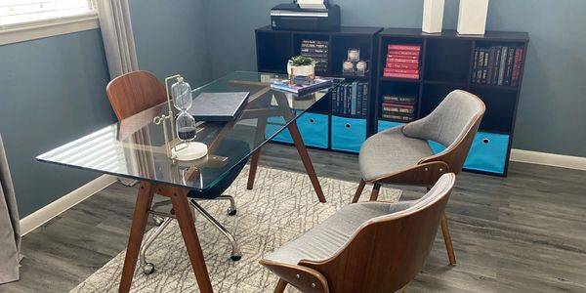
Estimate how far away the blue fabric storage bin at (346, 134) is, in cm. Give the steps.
Edge pixels: (348, 117), (348, 152)
True size ≈ 24.8 cm
Apparent size = 152 - 117 = 35 px
Focal length ≈ 460 px
Distance = focal length * true size / apparent size = 460 * 24.8 / 35 = 325.9 cm
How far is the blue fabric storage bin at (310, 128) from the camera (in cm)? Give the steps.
Edge pixels: (312, 113), (312, 147)
True size ≈ 25.2 cm
Apparent size = 147 - 113 = 34 px
Distance = focal length * true size / apparent size = 460 * 25.2 / 34 = 340.9 cm
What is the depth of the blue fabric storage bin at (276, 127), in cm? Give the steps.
Edge pixels: (265, 136), (291, 136)
True size ≈ 11.1 cm
Apparent size = 291 - 265 = 26 px
Distance = focal length * true size / apparent size = 460 * 11.1 / 26 = 196.4 cm
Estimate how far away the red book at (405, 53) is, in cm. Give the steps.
Edge pixels: (387, 51), (419, 54)
True size ≈ 21.1 cm
Apparent size = sqrt((419 - 387)^2 + (54 - 51)^2) = 32 px
Distance = focal length * true size / apparent size = 460 * 21.1 / 32 = 303.3 cm
